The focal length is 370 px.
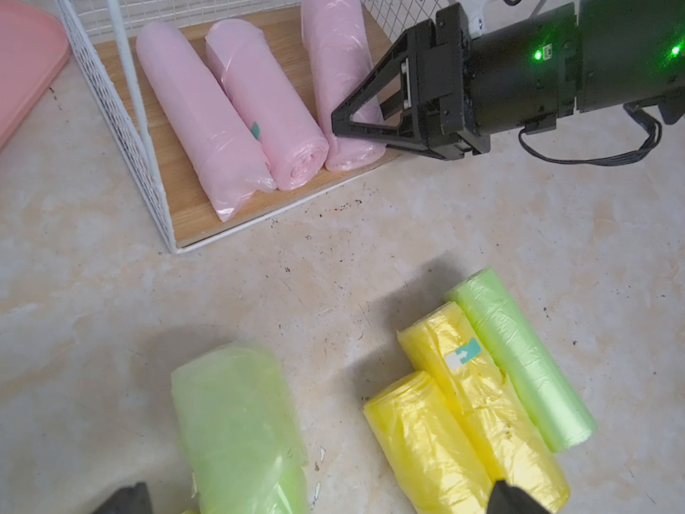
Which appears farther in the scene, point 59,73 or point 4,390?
point 59,73

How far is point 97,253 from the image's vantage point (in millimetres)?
248

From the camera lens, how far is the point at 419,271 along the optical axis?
0.325m

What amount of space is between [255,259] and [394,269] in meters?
0.116

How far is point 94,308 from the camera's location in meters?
0.233

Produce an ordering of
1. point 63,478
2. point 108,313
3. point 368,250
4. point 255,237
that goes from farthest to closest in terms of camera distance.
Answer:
1. point 368,250
2. point 255,237
3. point 108,313
4. point 63,478

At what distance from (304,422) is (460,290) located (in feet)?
0.471

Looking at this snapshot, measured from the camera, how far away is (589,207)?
0.422m

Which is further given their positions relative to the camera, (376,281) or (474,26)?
(376,281)

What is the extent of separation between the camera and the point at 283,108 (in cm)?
27.6

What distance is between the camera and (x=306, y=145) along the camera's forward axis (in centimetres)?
26.9

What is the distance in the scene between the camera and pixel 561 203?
1.351ft

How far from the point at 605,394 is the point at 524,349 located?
0.127 m

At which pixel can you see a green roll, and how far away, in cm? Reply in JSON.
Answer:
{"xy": [247, 453], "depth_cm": 19.1}

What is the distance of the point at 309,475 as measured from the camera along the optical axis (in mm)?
235

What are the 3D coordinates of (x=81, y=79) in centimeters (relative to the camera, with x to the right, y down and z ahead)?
(-21.6, -13.6, 29.9)

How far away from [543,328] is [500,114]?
190 millimetres

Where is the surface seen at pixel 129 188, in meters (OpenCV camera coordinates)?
(-0.164, -0.048, 0.274)
